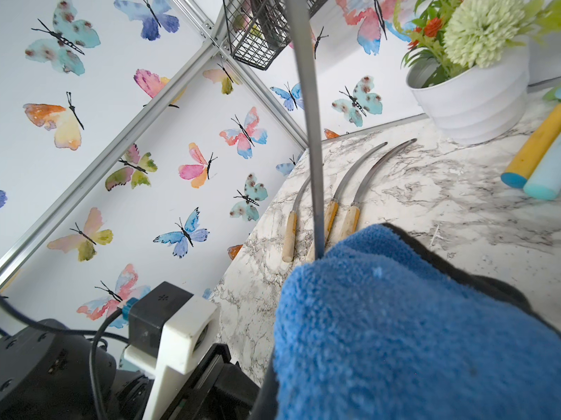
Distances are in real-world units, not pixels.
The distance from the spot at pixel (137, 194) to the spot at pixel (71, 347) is 53.3 cm.
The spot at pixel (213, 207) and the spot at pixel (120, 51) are 41.8 cm apart.
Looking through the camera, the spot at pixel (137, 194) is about 63.8 cm away.
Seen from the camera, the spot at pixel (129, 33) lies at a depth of 59.6 cm.
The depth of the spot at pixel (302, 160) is 74.2 cm.
